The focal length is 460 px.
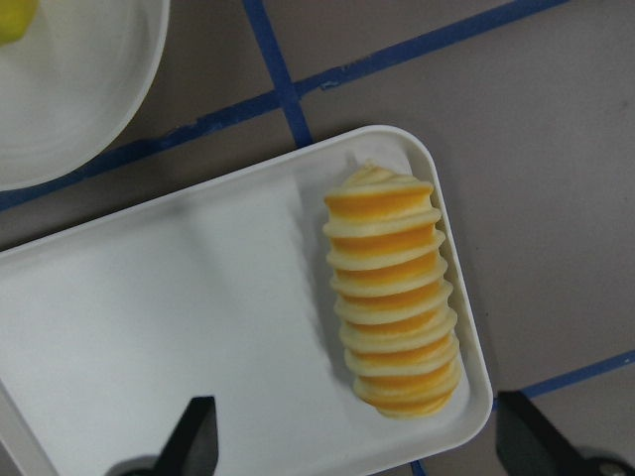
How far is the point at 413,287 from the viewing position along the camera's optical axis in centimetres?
24.0

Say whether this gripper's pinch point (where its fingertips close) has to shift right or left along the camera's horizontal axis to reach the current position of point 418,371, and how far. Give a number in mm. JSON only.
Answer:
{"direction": "right", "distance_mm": 42}

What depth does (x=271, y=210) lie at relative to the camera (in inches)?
10.57

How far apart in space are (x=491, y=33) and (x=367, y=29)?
0.067 m

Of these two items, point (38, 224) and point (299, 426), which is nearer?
point (38, 224)

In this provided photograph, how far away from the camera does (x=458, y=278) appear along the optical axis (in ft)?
0.894

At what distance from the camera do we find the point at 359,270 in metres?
0.242

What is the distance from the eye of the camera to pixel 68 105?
244 millimetres

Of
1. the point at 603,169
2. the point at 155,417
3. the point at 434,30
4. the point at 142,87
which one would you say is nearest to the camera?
the point at 142,87

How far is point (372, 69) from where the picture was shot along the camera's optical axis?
25.1 centimetres

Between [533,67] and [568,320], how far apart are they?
161mm

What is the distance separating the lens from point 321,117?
10.09 inches

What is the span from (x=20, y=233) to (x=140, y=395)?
0.124 meters

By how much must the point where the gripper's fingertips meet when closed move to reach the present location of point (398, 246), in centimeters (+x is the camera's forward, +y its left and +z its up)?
(7.5, -2.8, 5.3)

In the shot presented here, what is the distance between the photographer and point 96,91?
24.2 centimetres

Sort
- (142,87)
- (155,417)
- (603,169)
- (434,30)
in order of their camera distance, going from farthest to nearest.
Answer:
(155,417) > (603,169) > (434,30) > (142,87)

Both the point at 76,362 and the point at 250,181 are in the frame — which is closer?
the point at 250,181

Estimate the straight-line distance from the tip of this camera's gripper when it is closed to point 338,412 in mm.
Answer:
161

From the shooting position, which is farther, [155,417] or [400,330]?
[155,417]

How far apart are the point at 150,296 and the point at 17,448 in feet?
0.462

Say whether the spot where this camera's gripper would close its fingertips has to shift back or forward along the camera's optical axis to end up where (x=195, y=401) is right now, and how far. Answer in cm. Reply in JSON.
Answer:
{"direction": "back", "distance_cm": 2.0}

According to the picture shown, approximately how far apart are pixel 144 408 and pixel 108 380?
0.030 m

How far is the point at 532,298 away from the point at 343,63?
0.613 feet

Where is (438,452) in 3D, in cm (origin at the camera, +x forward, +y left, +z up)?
(31.2, -8.0, -14.6)

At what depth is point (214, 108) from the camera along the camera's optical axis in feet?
0.826

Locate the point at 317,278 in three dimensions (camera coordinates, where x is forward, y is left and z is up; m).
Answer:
(0.282, 0.001, -0.025)

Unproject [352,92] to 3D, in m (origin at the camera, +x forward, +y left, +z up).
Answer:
(0.253, -0.018, 0.080)
